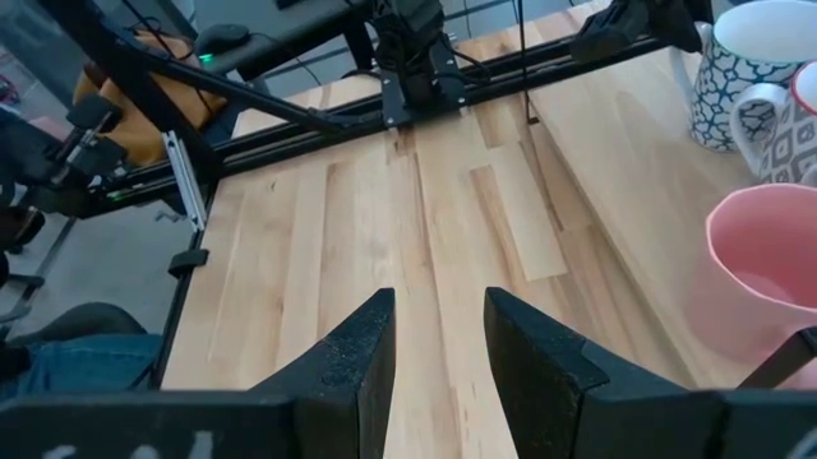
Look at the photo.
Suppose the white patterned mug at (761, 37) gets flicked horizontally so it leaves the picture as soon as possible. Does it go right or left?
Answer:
right
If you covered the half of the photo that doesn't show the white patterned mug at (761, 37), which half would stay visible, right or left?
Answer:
right
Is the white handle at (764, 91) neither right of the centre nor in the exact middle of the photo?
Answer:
no
